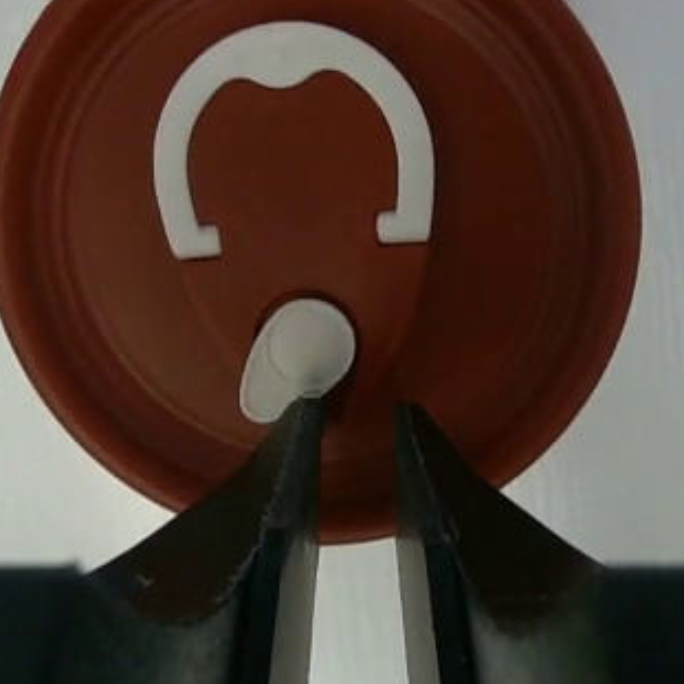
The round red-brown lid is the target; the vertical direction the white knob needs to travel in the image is up.
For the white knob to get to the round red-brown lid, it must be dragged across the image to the right.
